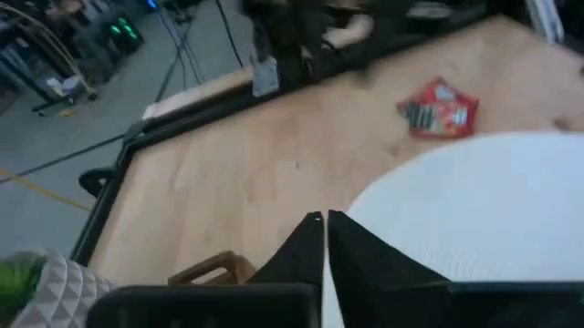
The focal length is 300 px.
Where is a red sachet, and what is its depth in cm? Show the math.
Position in the image: (438, 115)
Endpoints: (397, 107), (477, 107)
Size in the image = 477 - 397 = 80 px
Actual size ≈ 9.9 cm
Depth = focal length * actual size / size in the image = 300 * 9.9 / 80 = 37.1 cm
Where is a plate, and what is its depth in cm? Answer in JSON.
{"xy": [474, 200], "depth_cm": 29.1}
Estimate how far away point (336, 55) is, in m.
0.532
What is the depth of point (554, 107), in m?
0.334
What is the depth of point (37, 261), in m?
0.261
